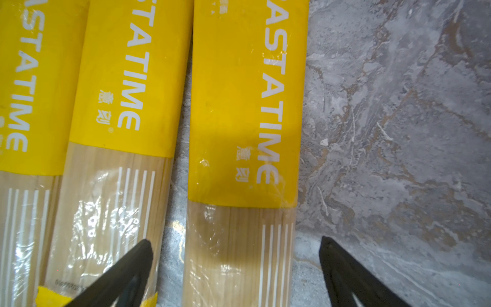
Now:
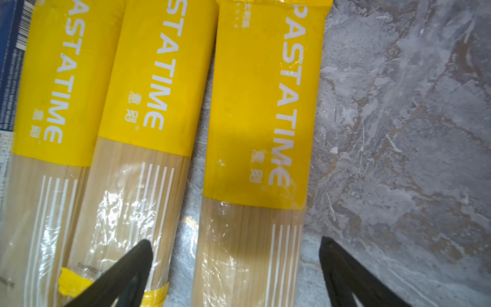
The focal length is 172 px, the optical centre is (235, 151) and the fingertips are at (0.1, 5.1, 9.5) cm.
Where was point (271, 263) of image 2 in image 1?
[263, 266]
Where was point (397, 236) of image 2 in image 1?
[391, 226]
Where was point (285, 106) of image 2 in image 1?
[269, 98]
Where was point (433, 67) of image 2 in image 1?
[423, 50]
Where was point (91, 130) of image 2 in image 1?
[60, 135]
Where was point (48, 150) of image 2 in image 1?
[12, 159]
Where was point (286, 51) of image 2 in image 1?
[268, 38]
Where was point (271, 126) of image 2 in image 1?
[256, 120]
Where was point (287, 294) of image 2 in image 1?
[281, 296]
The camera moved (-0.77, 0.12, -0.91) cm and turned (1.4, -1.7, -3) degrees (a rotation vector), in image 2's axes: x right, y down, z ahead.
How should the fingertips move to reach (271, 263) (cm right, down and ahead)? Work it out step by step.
In image 1: (263, 266)
Lens distortion: small
Without the rotation = (263, 266) rotated by (-1.4, 1.7, 3) degrees = (262, 274)
Shift in y = 274 - 263 = 11 px
Pixels from centre = 274 - 151 = 123 px
Depth = (focal length * move down - pixels from centre * move ahead) / shift = (172 * 0.12 - 123 * (-0.91)) / 11 = (20.64 - (-111.93)) / 11 = 132.57 / 11 = 12.1 cm
Right of the camera ~ 2.6 cm
Down from the camera ~ 7.4 cm
Offset = (right, down, depth) - fingertips = (2.6, 7.4, 12.1) - (0.1, 5.1, 9.5) = (2.5, 2.3, 2.6) cm
Between the fingers? no
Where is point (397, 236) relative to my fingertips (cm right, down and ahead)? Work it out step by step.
In image 1: (391, 226)
Lens distortion: small
Without the rotation = (391, 226) rotated by (-1.4, 1.7, 3) degrees = (398, 242)
Shift in y = 242 - 236 = 6 px, too small to triangulate
Estimated depth ~ 14.0 cm
Right of the camera ~ 13.2 cm
Down from the camera ~ 6.4 cm
Offset = (right, down, depth) - fingertips = (13.2, 6.4, 14.0) - (0.1, 5.1, 9.5) = (13.1, 1.3, 4.5) cm
Between the fingers? no
